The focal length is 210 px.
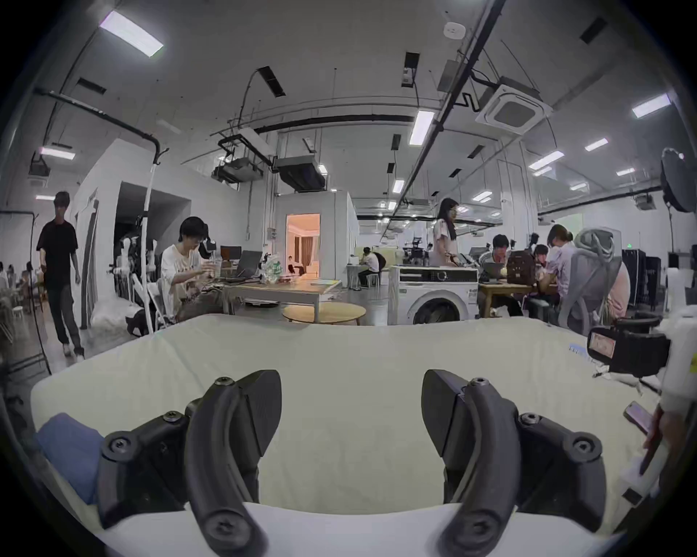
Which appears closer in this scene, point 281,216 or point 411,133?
point 411,133

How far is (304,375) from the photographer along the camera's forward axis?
51.8cm

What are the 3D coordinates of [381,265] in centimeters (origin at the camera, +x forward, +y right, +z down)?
(621.4, 99.6, -40.9)

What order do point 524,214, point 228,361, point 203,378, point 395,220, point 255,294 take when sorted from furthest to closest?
point 395,220 → point 524,214 → point 255,294 → point 228,361 → point 203,378

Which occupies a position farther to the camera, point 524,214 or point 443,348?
point 524,214

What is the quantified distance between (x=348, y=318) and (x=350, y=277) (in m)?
4.541

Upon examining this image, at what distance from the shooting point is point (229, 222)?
196.51 inches

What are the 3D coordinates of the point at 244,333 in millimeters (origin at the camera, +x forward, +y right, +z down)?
(805, -454, 235)

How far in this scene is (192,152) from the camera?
3.846 meters

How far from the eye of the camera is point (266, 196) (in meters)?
5.544

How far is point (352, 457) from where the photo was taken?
0.254 metres

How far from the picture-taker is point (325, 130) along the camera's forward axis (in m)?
5.273

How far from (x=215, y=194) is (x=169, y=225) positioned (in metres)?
1.431

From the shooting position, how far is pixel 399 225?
23.848 feet

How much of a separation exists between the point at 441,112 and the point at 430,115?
64.2 cm

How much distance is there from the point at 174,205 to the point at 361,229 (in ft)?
19.663

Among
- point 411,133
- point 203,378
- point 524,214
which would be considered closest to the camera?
point 203,378

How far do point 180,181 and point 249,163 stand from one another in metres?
1.923

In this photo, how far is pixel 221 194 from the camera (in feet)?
15.142

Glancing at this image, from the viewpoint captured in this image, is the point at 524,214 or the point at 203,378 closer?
the point at 203,378

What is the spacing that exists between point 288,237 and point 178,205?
11.175ft

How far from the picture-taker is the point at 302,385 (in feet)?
1.535

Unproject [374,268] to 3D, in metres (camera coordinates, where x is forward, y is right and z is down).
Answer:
(5.999, 0.736, -0.320)
